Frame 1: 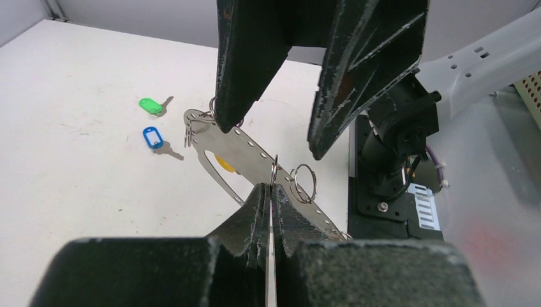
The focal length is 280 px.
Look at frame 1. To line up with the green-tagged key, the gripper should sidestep left.
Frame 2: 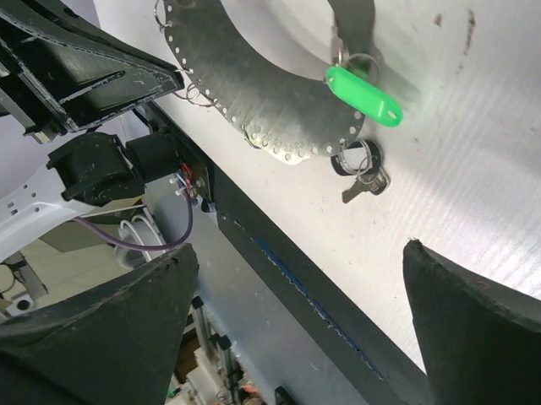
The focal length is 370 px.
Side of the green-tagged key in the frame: right.
